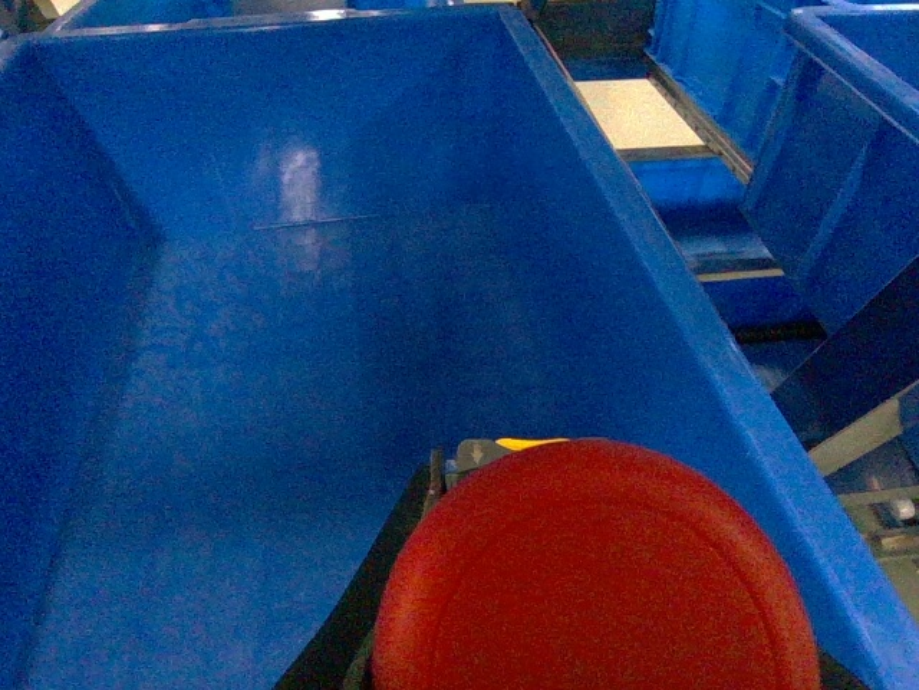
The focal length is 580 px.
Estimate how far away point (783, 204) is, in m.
0.498
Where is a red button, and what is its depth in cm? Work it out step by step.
Position in the image: (596, 577)
Opposite edges: (395, 564), (784, 564)
Apparent size = 784 − 395 = 389 px
Actual size ≈ 4.2 cm
Depth = focal length × actual size / apparent size = 580 × 4.2 / 389 = 6.3 cm
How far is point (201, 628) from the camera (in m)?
0.305
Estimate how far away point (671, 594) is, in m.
0.060
